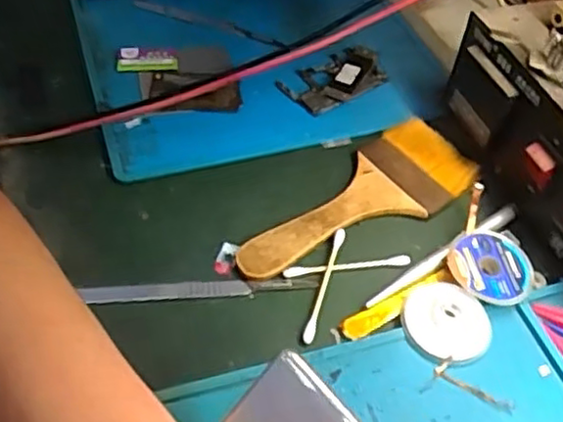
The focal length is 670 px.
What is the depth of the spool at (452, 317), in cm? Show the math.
Edge pixels: (402, 323), (491, 323)
Actual span across the line of sight ~ 4.5 cm
Span in pixels = 491 - 402 = 89 px
Distance = focal length * actual span / span in pixels = 670 * 4.5 / 89 = 33.9 cm
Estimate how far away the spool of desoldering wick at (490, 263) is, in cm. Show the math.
Edge pixels: (449, 268), (533, 268)
Actual span across the line of sight ~ 4.6 cm
Span in pixels = 533 - 449 = 84 px
Distance = focal length * actual span / span in pixels = 670 * 4.6 / 84 = 36.7 cm
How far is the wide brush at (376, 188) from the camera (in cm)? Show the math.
Edge pixels: (242, 275), (453, 145)
Actual span across the line of sight ~ 14.7 cm
Span in pixels = sqrt((453 - 242)**2 + (275 - 145)**2) = 248 px
Distance = focal length * actual span / span in pixels = 670 * 14.7 / 248 = 39.7 cm
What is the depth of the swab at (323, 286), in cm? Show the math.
Edge pixels: (343, 228), (305, 345)
Actual span across the line of sight ~ 6.4 cm
Span in pixels = sqrt((343 - 305)**2 + (345 - 228)**2) = 123 px
Distance = focal length * actual span / span in pixels = 670 * 6.4 / 123 = 34.9 cm
